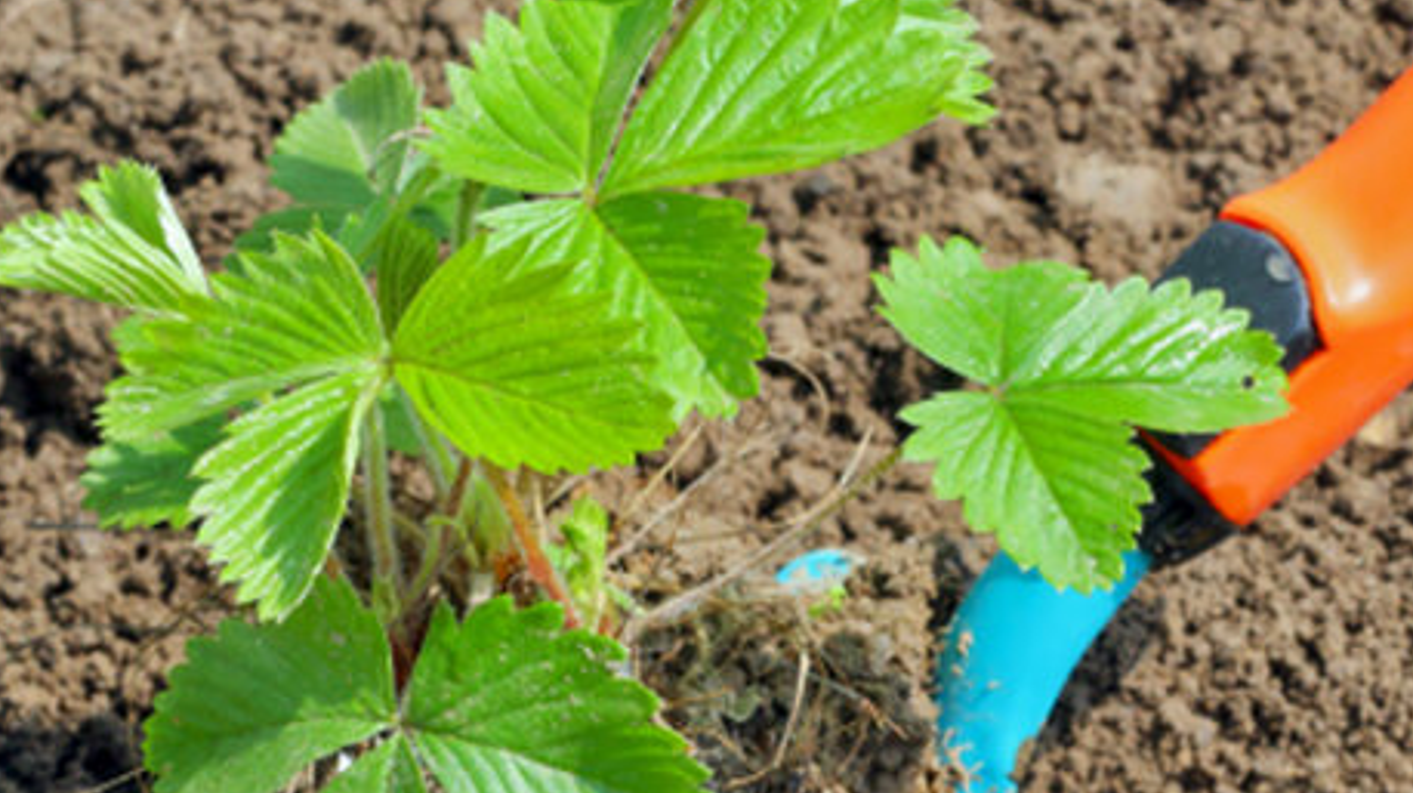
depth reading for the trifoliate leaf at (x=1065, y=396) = 16.1 inches
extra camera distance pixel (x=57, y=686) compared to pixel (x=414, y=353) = 4.9 inches
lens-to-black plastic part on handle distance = 17.0 inches
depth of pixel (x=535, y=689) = 15.4 inches
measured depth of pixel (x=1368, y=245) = 17.2 inches
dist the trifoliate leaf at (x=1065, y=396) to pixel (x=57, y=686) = 7.4 inches
